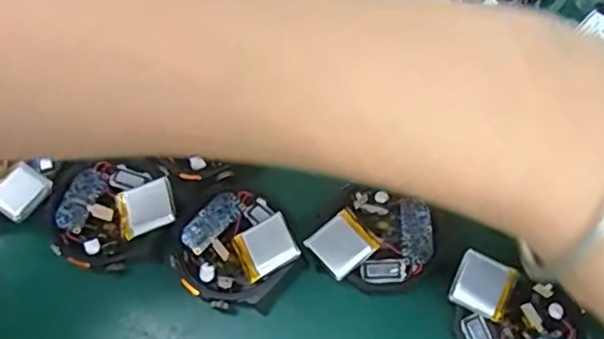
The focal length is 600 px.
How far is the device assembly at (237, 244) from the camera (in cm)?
24.4
